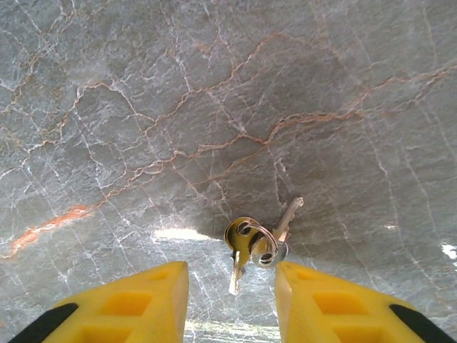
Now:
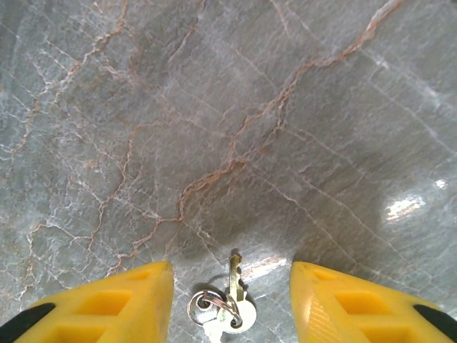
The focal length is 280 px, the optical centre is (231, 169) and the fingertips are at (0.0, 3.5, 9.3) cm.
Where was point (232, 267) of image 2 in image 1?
[289, 208]
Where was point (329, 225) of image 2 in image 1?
[401, 205]
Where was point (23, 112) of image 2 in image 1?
out of view
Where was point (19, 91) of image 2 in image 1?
out of view
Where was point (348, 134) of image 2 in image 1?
out of view
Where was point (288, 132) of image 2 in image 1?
[420, 109]
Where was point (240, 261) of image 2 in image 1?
[301, 206]
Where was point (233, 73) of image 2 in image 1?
[406, 30]
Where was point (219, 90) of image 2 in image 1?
[383, 39]
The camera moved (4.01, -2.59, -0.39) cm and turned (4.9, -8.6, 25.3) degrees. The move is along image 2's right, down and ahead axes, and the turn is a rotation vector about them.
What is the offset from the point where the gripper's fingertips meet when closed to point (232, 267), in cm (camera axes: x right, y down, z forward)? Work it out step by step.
In image 1: (289, 208)
Lens distortion: small
With the camera's turn undone = (289, 208) rotated by (-4.9, 8.6, -25.3) degrees = (352, 195)
Shift in x = 352 − 232 = 120 px
Pixels from centre = 352 − 231 = 121 px
Depth = (focal length × move right − pixels from centre × move ahead) / shift = (280 × 4.01 − 121 × (-0.39)) / 120 = (1122.8 − (-47.19)) / 120 = 1169.99 / 120 = 9.7 cm
Right of the camera = (x − centre x) × depth / focal length = (232 − 231) × 9.7 / 280 = 0.0 cm
Down from the camera = (y − centre y) × depth / focal length = (267 − 169) × 9.7 / 280 = 3.4 cm
Offset = (right, down, depth) − fingertips = (0.0, 3.4, 9.7) − (0.0, 3.5, 9.3) = (0.0, -0.1, 0.4) cm
Is that point where the fingertips would close? yes
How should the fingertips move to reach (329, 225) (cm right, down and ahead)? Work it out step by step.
In image 1: (401, 205)
Lens distortion: small
With the camera's turn undone = (401, 205) rotated by (-4.9, 8.6, -25.3) degrees = (469, 139)
Shift in x = 469 − 329 = 140 px
Pixels from centre = 469 − 231 = 238 px
Depth = (focal length × move right − pixels from centre × move ahead) / shift = (280 × 4.01 − 238 × (-0.39)) / 140 = (1122.8 − (-92.82)) / 140 = 1215.62 / 140 = 8.7 cm
Right of the camera = (x − centre x) × depth / focal length = (329 − 231) × 8.7 / 280 = 3.0 cm
Down from the camera = (y − centre y) × depth / focal length = (225 − 169) × 8.7 / 280 = 1.7 cm
Offset = (right, down, depth) − fingertips = (3.0, 1.7, 8.7) − (0.0, 3.5, 9.3) = (3.0, -1.8, -0.6) cm
Is that point where the fingertips would close? no
